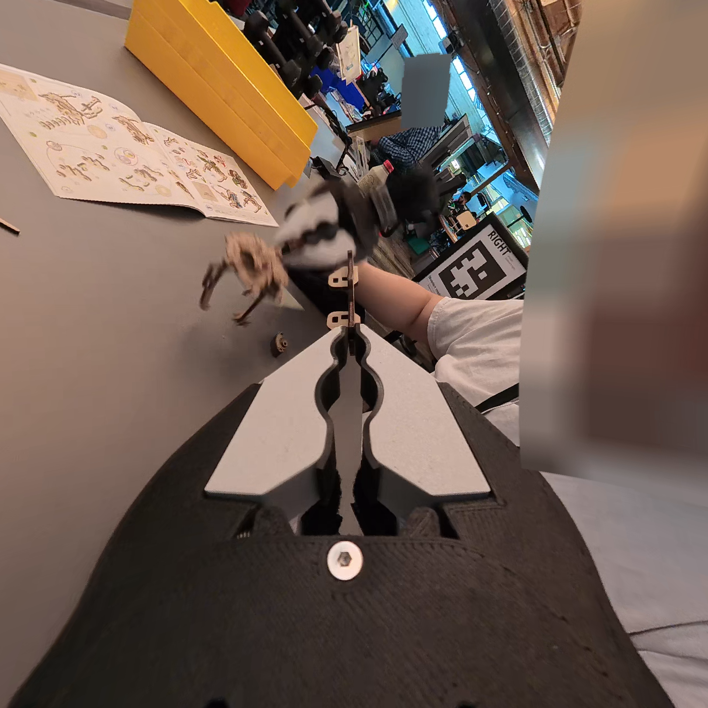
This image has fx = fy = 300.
(1) Quick one: depth of pixel (436, 188), in millimeters? Leave out the unit.
Solution: 305
(2) Give me the depth of pixel (463, 667). [millimeters] Leave out the unit.
Solution: 40
(3) Check whether the distance from the camera to pixel (234, 55) exceeds 300 millimeters.
Solution: yep
(4) I'd like to know the distance between pixel (129, 330) and pixel (436, 188). [millimeters] Leave out the unit.
Solution: 310
